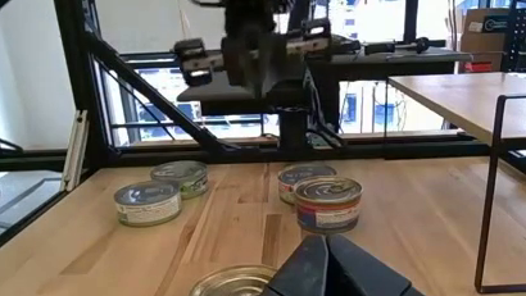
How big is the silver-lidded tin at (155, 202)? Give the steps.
Real size ≈ 7.9 cm
Edge pixels: (117, 209), (180, 198)
Apparent size = √((180 − 117)² + (209 − 198)²) = 64 px
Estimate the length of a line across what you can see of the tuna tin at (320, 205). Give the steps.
Real size ≈ 7.5 cm
Edge pixels: (296, 205), (359, 205)
Apparent size = 359 − 296 = 63 px
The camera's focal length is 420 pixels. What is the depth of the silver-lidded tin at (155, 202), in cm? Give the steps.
Depth = focal length × real size ÷ apparent size = 420 × 7.9 ÷ 64 = 51.8 cm
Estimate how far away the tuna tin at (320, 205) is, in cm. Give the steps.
Depth = focal length × real size ÷ apparent size = 420 × 7.5 ÷ 63 = 50.0 cm
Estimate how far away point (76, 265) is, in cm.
45.0
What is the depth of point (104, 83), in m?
0.73
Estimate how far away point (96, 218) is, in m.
0.56
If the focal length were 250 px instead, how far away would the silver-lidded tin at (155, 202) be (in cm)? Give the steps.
Depth = focal length × real size ÷ apparent size = 250 × 7.9 ÷ 64 = 30.9 cm
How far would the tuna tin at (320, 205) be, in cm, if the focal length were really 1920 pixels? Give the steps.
Depth = focal length × real size ÷ apparent size = 1920 × 7.5 ÷ 63 = 228.6 cm
